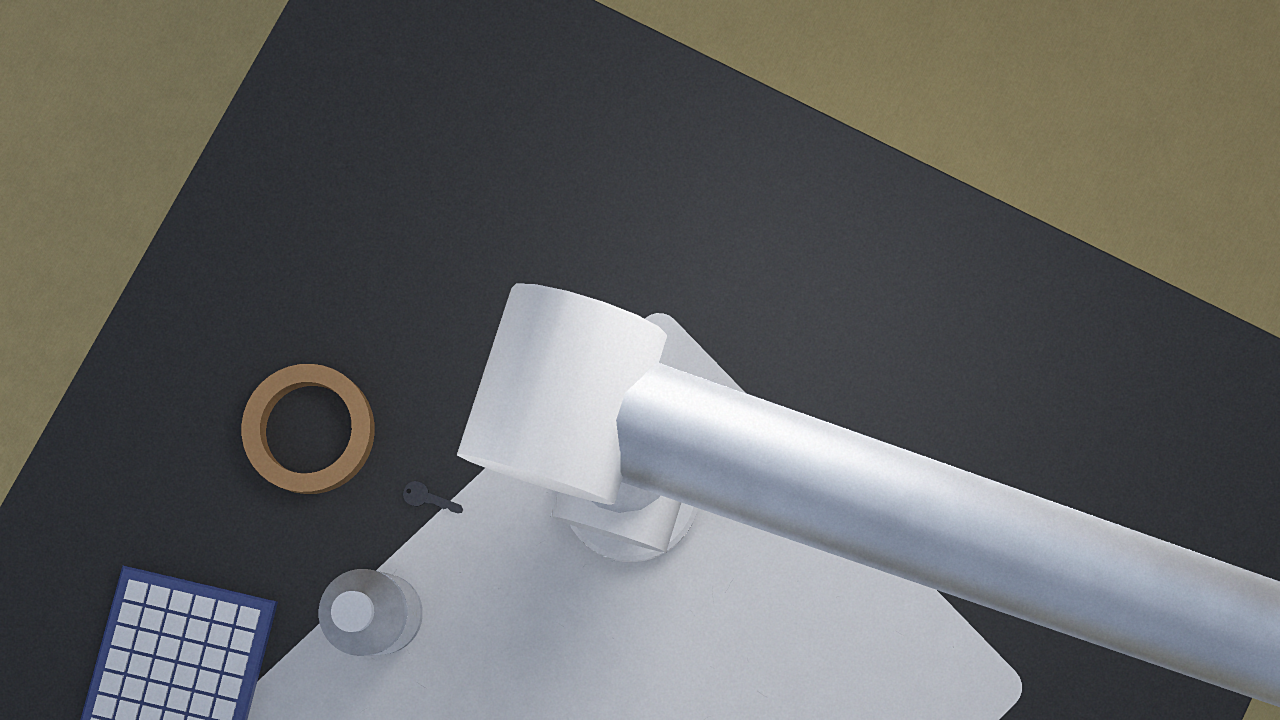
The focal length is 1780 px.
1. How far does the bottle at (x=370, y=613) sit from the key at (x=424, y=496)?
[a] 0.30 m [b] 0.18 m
b
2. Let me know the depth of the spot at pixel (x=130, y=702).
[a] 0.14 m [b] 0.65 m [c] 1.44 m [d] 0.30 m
c
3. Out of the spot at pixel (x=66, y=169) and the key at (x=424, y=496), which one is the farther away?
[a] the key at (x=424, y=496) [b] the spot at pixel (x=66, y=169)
b
